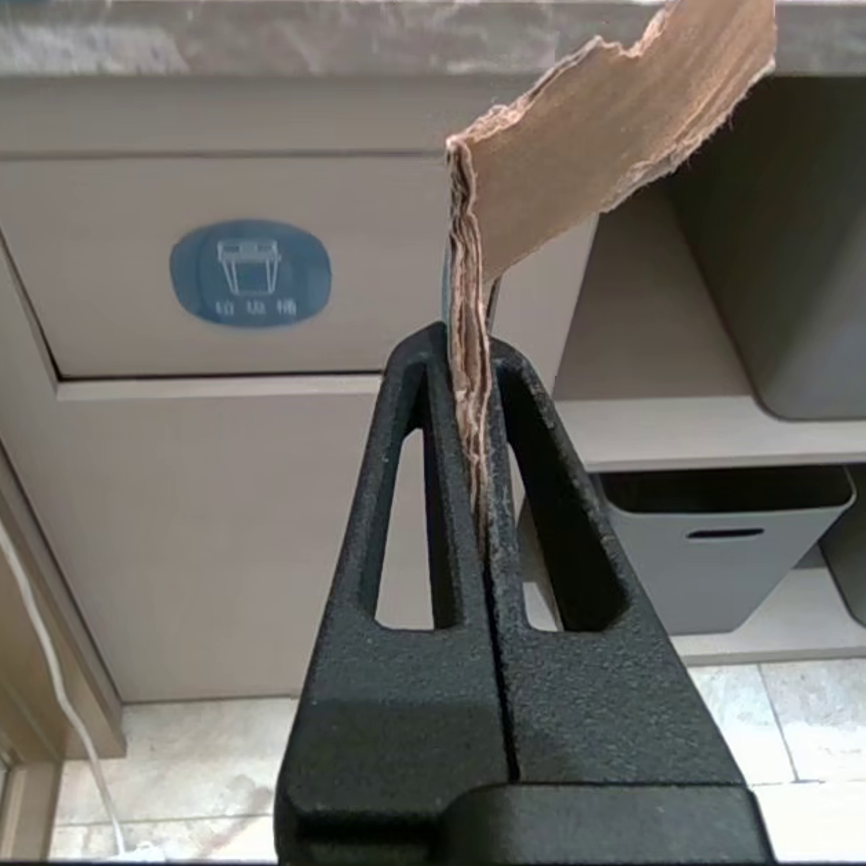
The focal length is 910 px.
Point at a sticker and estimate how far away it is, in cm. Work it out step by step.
Pixel: (247, 265)
Opposite edges: (171, 273), (331, 273)
Size in the image = 331 - 171 = 160 px
Physical size: about 9.9 cm
Depth = focal length * physical size / size in the image = 910 * 9.9 / 160 = 56.3 cm
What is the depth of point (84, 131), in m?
0.463
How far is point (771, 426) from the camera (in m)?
0.788
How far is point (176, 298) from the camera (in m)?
0.575
